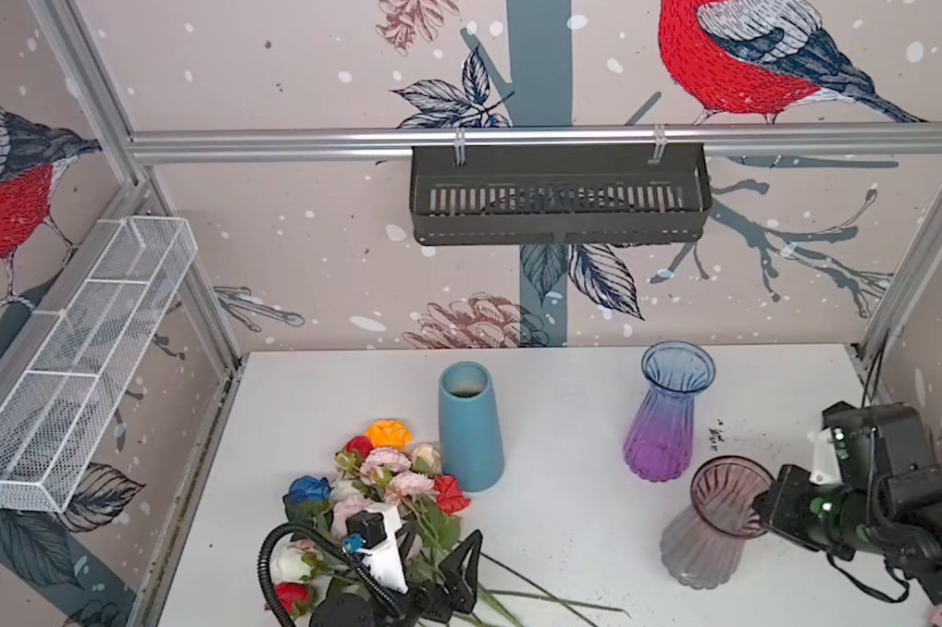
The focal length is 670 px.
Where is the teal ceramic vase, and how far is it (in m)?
(474, 436), 0.933 m
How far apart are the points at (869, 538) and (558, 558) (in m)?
0.511
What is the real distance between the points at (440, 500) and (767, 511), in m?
0.491
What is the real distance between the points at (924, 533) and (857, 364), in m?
0.870
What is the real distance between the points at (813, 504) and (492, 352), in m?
0.759
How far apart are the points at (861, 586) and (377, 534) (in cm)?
45.0
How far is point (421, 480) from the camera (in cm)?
95.4
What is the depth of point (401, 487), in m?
0.955
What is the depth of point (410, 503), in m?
0.953
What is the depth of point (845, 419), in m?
0.561
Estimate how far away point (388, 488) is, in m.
0.965
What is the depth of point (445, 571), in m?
0.696
